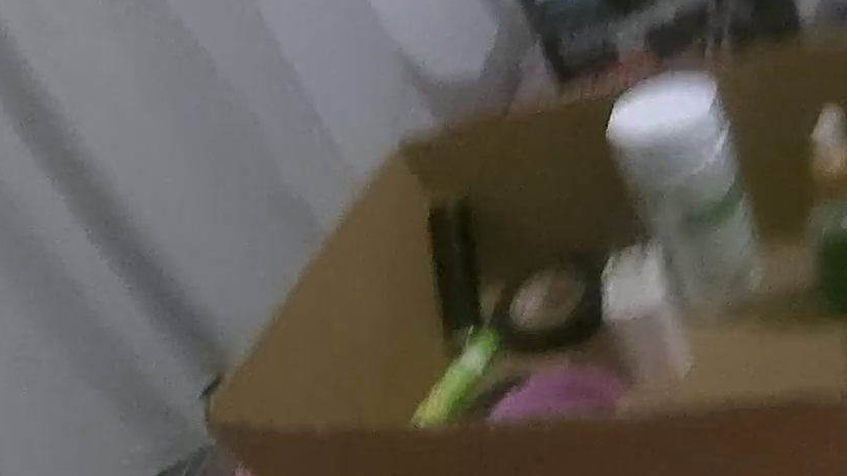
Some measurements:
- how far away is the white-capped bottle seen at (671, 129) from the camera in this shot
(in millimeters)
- 303 mm.
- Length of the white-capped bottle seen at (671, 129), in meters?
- 0.114 m.
